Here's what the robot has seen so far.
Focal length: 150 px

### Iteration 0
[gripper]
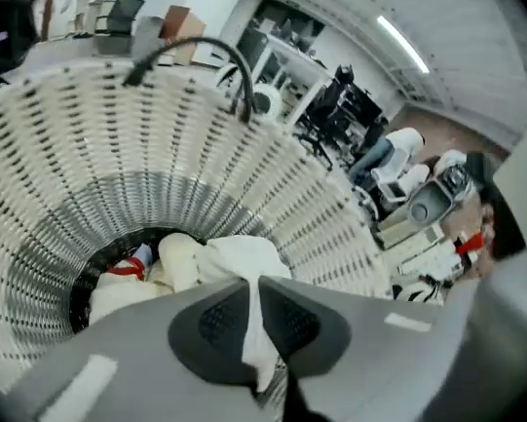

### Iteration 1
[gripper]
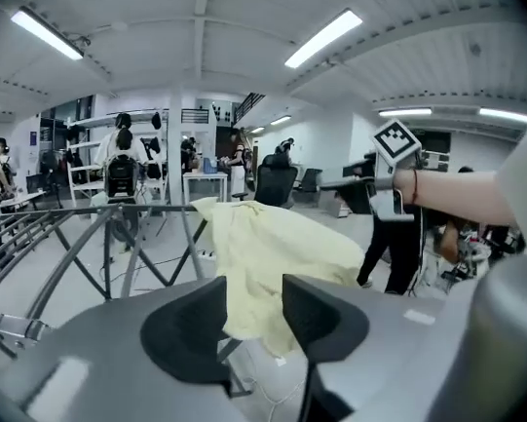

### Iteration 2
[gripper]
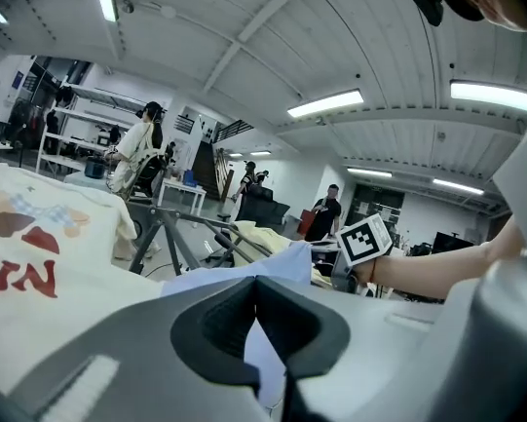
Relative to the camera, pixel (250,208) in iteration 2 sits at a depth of 192.8 centimeters.
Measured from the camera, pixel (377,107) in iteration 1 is 271.0 centimeters away.
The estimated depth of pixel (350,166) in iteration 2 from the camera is 391.6 centimeters.
